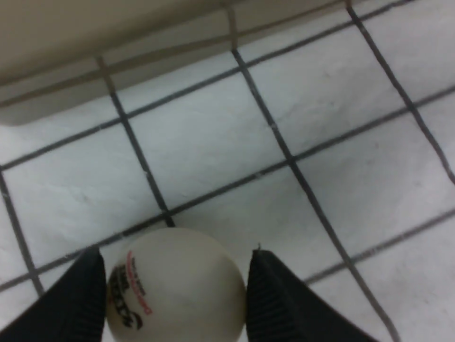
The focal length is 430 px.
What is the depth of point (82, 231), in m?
0.147
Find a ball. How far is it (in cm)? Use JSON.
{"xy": [176, 285], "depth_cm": 10.5}
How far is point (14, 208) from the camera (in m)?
0.149
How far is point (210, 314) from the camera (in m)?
0.106
